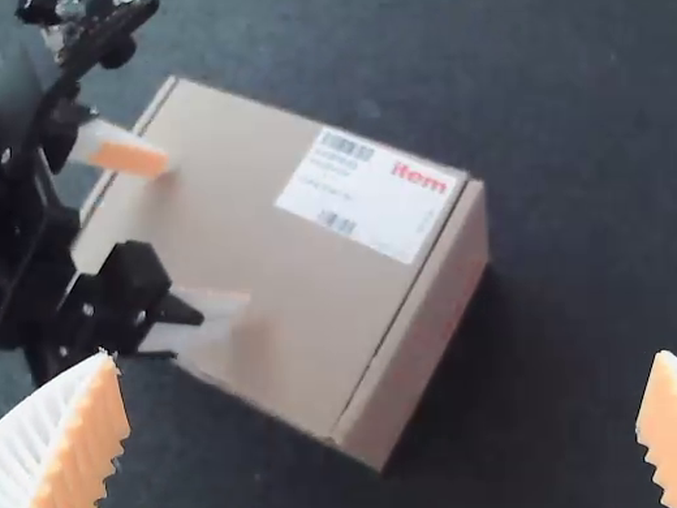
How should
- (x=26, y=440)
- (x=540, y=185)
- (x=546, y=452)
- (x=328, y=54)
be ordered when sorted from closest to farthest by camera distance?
(x=26, y=440) → (x=546, y=452) → (x=540, y=185) → (x=328, y=54)

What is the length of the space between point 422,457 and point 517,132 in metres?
0.20

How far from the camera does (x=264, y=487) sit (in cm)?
35.1

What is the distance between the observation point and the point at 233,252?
12.48 inches

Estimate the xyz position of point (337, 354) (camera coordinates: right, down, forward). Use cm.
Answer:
(0.0, 4.0, 28.5)

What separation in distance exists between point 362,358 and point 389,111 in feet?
0.65

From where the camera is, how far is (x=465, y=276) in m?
0.34

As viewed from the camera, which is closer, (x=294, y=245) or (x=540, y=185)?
(x=294, y=245)

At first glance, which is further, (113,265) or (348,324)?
(348,324)

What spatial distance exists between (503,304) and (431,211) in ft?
0.30

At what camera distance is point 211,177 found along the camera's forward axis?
1.103ft

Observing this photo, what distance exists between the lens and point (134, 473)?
1.207 feet

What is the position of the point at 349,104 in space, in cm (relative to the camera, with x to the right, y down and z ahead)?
(0.6, -9.3, 44.1)

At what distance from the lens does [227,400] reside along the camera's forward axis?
0.38 meters

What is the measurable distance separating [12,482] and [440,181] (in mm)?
244

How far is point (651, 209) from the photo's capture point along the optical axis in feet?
1.21

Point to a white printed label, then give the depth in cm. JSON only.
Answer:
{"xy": [363, 192], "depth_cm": 31.4}

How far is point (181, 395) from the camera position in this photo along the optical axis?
38.2 centimetres
